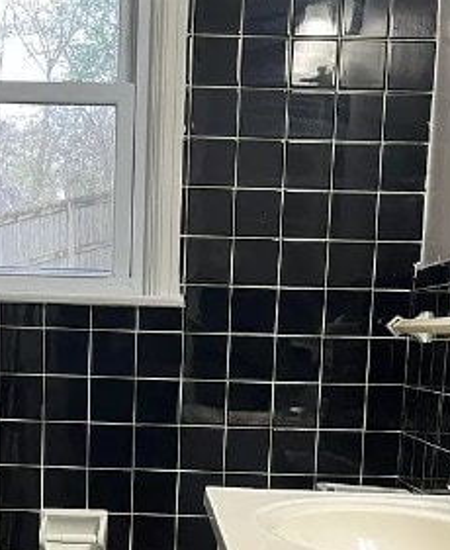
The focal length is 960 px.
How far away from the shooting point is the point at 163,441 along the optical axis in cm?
251

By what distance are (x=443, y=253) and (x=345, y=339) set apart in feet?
1.11

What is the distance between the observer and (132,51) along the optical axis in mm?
2615

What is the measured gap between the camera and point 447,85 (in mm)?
2512

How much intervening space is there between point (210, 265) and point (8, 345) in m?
0.57

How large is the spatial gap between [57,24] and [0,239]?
0.58 meters

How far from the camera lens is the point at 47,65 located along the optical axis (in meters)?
2.61

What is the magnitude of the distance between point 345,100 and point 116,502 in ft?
3.93

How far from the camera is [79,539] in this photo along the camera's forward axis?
241 cm

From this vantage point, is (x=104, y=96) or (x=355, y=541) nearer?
(x=355, y=541)

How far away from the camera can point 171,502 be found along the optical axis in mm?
2506

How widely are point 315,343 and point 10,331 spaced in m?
0.80

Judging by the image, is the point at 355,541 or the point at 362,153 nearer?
the point at 355,541

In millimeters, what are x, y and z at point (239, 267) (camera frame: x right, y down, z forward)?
(36, -17, 2553)

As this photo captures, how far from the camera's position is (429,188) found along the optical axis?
2588 mm

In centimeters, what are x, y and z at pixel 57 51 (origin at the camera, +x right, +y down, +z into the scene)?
(-45, -58, 262)

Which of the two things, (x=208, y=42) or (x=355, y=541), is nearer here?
(x=355, y=541)

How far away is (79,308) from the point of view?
8.19 ft

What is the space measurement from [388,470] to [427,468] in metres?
0.28

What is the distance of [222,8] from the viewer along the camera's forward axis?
2.56 m

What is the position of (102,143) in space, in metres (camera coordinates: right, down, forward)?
(-0.33, -0.35, 2.62)
